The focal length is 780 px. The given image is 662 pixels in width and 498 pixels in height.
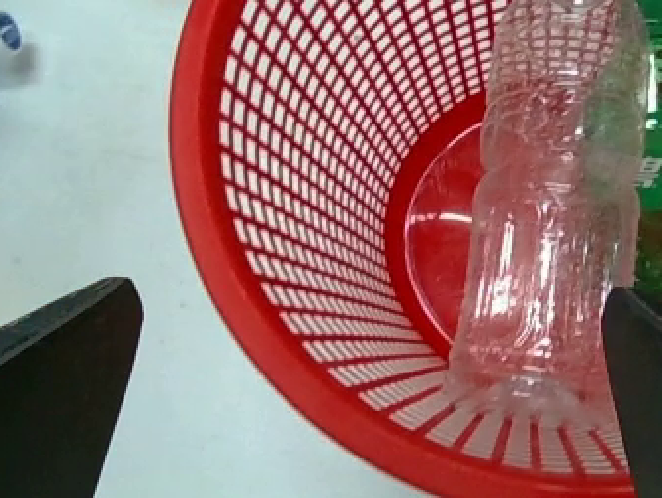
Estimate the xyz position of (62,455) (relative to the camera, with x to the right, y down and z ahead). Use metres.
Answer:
(-0.041, 0.031, 0.123)

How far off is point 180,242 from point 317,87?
0.19 meters

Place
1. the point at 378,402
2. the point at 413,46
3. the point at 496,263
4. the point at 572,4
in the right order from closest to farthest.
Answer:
the point at 378,402
the point at 496,263
the point at 572,4
the point at 413,46

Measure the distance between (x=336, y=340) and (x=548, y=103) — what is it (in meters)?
0.11

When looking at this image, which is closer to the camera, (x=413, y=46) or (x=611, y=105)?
(x=611, y=105)

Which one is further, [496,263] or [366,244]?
[366,244]

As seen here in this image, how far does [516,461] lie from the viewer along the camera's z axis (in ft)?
0.71

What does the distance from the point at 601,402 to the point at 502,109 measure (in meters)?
0.11

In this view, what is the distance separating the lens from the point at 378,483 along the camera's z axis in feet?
1.40

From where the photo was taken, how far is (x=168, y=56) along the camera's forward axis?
0.52 m

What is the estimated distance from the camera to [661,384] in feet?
0.38

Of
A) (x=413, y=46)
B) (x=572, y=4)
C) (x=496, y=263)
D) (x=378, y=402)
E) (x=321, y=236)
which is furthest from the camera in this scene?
(x=413, y=46)

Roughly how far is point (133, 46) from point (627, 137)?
1.182 feet

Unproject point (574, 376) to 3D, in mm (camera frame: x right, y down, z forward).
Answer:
(79, 41, 247)

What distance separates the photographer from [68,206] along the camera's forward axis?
510 mm

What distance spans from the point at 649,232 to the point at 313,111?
162 millimetres

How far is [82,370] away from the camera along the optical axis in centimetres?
13.0

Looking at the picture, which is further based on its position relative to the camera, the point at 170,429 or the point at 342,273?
the point at 170,429

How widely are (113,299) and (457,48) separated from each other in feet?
0.97

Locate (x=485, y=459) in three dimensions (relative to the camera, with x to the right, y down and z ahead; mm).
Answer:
(43, 58, 213)

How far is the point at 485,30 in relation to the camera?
1.276ft

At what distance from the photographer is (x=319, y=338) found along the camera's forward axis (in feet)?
0.84

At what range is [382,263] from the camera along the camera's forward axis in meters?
0.42
